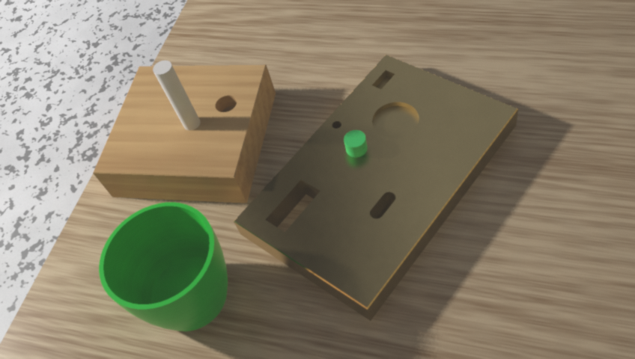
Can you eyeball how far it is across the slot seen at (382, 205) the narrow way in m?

0.007

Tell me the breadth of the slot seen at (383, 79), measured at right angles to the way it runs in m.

0.007

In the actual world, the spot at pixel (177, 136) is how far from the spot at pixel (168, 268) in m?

0.075

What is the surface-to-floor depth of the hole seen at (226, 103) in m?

0.009

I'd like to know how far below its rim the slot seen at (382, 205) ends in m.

0.012

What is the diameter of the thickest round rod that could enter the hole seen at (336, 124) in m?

0.005

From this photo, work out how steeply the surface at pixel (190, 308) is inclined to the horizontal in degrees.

85

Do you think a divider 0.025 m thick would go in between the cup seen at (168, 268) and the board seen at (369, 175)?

Nope.

